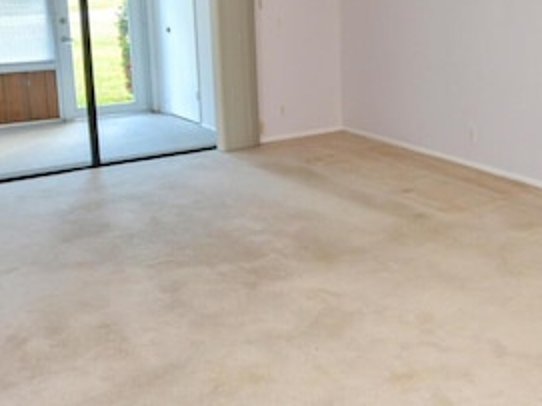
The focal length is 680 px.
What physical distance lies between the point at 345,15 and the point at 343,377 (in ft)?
14.9

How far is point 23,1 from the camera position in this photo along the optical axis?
23.8 feet

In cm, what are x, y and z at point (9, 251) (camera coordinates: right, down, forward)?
(-140, 24, 419)

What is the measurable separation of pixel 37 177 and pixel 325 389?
3.72m

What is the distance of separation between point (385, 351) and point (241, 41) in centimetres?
392

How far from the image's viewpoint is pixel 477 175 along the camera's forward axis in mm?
5100

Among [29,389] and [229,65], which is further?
[229,65]

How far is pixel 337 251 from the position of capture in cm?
385

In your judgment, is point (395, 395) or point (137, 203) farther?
point (137, 203)

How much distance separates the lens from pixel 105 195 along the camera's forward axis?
5.11m

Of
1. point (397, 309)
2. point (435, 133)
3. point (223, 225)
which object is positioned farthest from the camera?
point (435, 133)

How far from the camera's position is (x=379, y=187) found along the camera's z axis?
495 centimetres

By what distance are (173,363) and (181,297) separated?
58 centimetres

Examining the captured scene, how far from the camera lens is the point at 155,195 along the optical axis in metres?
5.05

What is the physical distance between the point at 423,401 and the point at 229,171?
3360 mm

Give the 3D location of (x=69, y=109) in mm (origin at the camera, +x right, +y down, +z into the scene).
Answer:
(-2084, -1034, 7723)

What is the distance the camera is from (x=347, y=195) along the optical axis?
15.8ft

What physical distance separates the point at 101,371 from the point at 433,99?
3.67 m

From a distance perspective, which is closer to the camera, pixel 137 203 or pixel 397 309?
pixel 397 309

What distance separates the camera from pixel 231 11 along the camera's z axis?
5.95 m

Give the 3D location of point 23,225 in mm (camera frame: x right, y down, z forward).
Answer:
(-1466, 105, 4598)

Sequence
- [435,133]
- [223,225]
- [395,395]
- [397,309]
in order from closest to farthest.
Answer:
[395,395] < [397,309] < [223,225] < [435,133]

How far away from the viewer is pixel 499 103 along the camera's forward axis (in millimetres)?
4929
